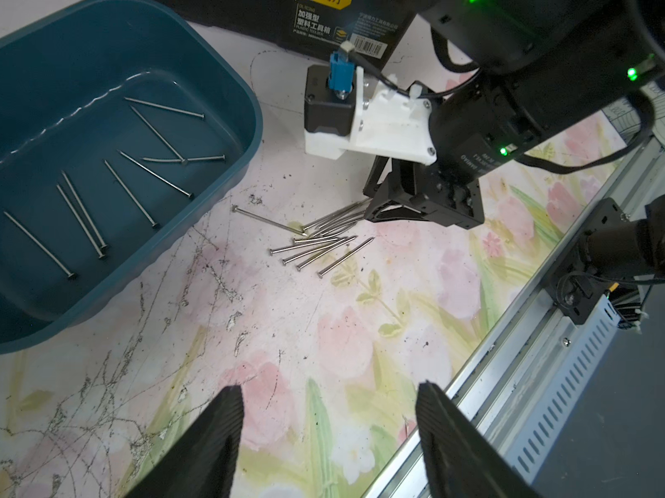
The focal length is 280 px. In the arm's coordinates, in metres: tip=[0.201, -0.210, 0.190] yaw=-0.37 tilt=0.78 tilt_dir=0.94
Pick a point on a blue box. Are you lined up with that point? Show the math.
Blue box: at (22, 64)
Spot straight below the gripper: (282, 354)
Error right in the image ~ -0.200 m
Error up in the image ~ 0.195 m
Image right, in the arm's axes = (cos(yaw), sin(yaw)) = (cos(-0.37), sin(-0.37)) = (0.932, -0.362)
Image up, in the arm's axes = (-sin(yaw), cos(yaw)) = (0.362, 0.932)
Move = error right * image right + error up * image up = -0.200 * (0.932, -0.362) + 0.195 * (0.362, 0.932) = (-0.116, 0.254) m
Target = tip + move = (0.201, -0.210) + (-0.116, 0.254) = (0.085, 0.044) m
Distance to move = sqrt((-0.116)**2 + 0.254**2) = 0.279 m
Lined up (within 0.02 m)? 0.279 >= 0.02, so no
